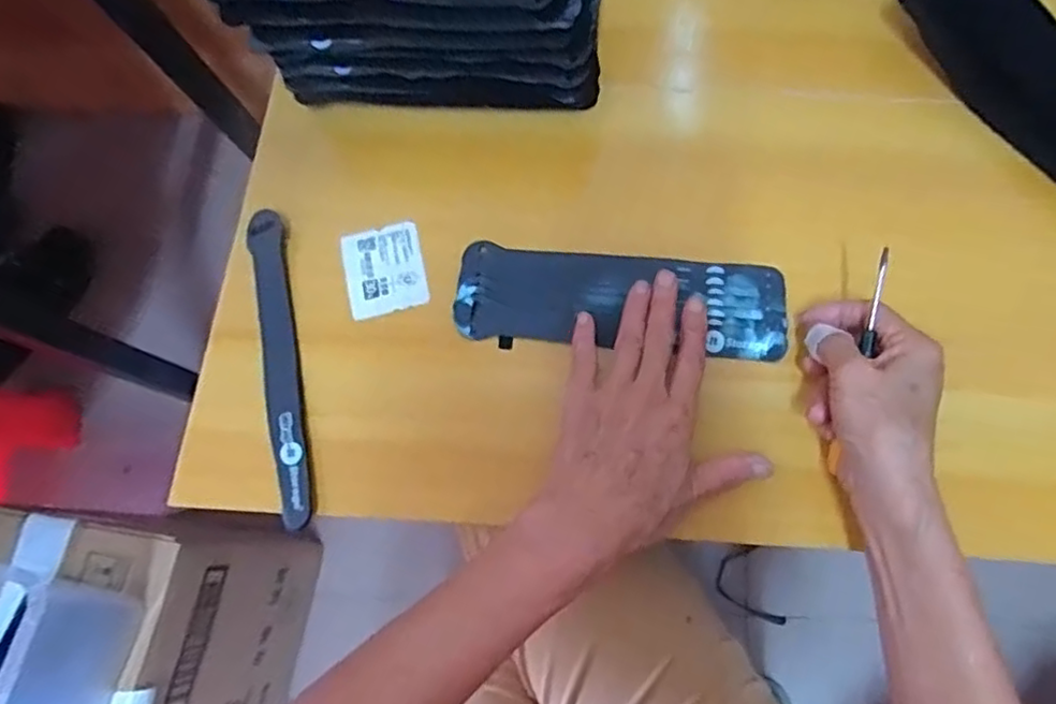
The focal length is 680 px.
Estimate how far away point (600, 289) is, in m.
0.417
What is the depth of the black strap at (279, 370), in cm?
40.9
